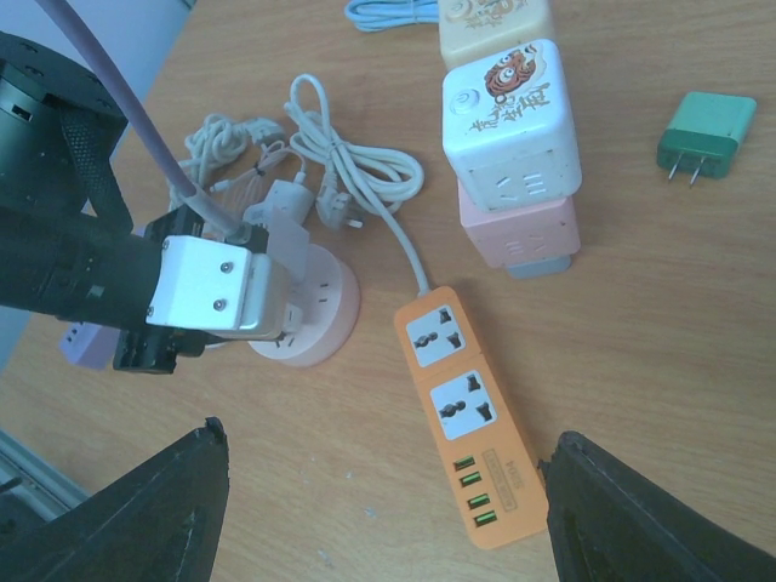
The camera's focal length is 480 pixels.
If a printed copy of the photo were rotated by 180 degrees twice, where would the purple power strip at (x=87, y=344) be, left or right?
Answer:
left
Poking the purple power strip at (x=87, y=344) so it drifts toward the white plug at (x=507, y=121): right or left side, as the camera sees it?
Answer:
left
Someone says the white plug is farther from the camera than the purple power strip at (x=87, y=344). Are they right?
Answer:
no
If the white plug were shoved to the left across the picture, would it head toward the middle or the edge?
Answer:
the middle
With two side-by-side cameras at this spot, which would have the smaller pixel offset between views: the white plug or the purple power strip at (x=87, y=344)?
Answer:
the purple power strip
